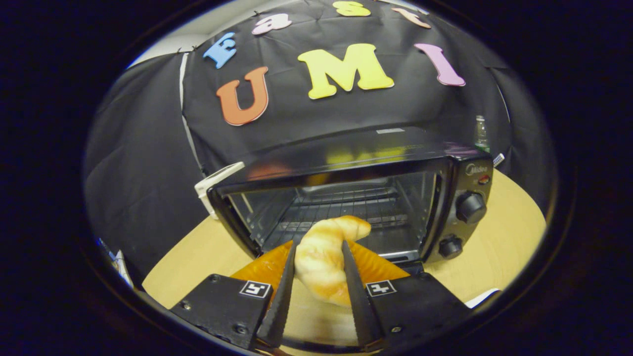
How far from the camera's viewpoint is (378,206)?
304 millimetres

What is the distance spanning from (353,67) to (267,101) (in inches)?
15.85

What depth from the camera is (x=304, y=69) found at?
515 millimetres

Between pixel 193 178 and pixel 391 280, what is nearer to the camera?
pixel 391 280

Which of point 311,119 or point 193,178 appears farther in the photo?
point 193,178

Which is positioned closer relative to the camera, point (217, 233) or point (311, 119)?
point (217, 233)

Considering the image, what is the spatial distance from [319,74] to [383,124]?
35.4 cm

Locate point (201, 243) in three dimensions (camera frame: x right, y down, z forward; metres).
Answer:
(-0.344, 0.208, 0.338)

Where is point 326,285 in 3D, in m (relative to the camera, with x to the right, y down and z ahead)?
(0.006, 0.085, 0.091)

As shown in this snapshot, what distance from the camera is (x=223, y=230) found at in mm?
396

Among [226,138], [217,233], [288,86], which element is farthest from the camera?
[226,138]

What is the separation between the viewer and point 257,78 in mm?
540

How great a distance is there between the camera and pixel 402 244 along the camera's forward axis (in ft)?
0.67

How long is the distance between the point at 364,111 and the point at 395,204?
16.87 inches

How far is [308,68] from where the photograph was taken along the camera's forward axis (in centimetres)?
51.1

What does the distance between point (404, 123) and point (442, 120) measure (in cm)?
18.7

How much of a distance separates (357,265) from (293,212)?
249 millimetres

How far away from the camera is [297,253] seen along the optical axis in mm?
121

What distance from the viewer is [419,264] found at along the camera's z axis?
0.17m

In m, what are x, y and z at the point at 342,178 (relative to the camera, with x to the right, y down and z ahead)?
(0.021, -0.003, 0.133)

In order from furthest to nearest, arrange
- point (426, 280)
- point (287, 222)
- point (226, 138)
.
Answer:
1. point (226, 138)
2. point (287, 222)
3. point (426, 280)

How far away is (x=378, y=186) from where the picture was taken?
14.59 inches

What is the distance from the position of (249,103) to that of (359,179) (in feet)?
2.29
